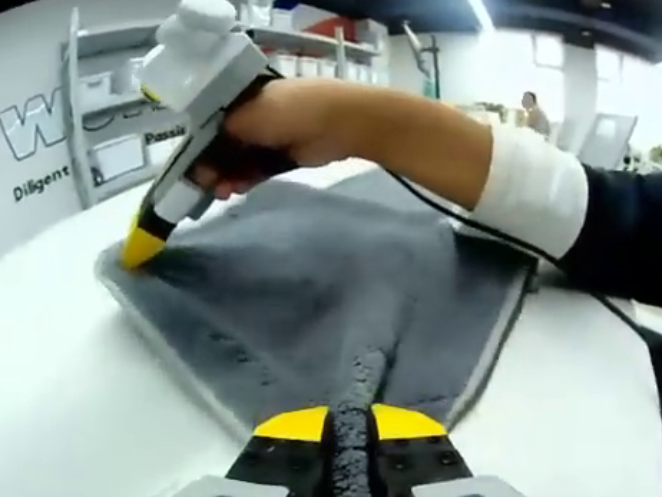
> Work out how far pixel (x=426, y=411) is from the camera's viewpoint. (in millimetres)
114
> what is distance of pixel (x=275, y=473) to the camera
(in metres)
0.064
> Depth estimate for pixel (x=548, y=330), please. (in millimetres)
165
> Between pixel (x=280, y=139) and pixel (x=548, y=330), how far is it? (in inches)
8.6
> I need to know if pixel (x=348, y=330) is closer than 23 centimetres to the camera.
yep
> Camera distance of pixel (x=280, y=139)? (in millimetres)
182
